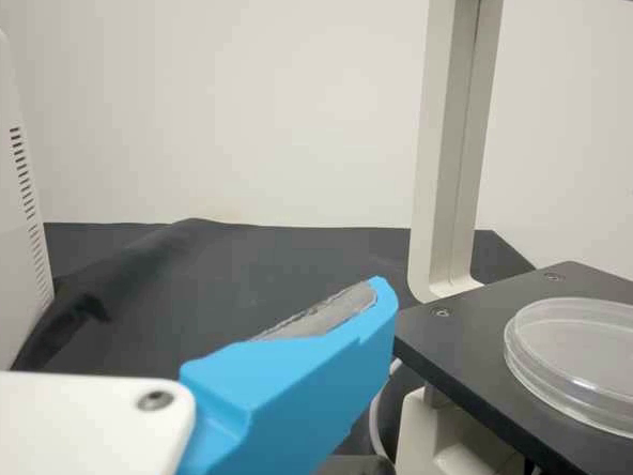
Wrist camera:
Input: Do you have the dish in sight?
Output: yes
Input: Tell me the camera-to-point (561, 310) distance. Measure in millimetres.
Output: Roughly 256 millimetres.
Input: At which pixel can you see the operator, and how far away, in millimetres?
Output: I can't spot any operator.
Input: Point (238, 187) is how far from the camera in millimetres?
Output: About 1043 millimetres from the camera.
